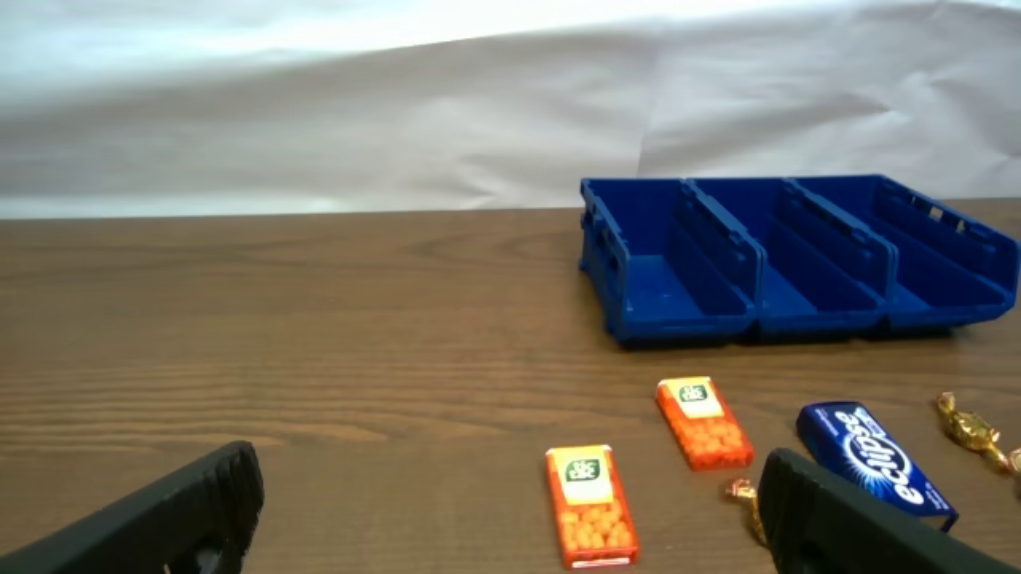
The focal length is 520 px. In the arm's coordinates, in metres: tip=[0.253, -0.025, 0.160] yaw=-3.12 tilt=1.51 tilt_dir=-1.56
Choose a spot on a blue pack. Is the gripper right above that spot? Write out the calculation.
Blue pack: pixel (852, 447)
Spot straight below the gripper: below the picture
Offset right in the picture ≈ 0.193 m
Offset up in the picture ≈ 0.149 m
Picture right, in the arm's axes = (cos(yaw), sin(yaw)) = (cos(-3.12), sin(-3.12)) = (-1.000, -0.022)
Picture up, in the arm's axes = (-sin(yaw), cos(yaw)) = (0.022, -1.000)
Move = offset right · picture right + offset up · picture up = 0.193 · (-1.000, -0.022) + 0.149 · (0.022, -1.000) = (-0.190, -0.153) m
Goal = tip + move = (0.253, -0.025) + (-0.190, -0.153) = (0.063, -0.178) m
Length of the move = √((-0.190)² + (-0.153)²) = 0.244 m
Lined up (within 0.02 m)? 0.244 ≥ 0.02, so no
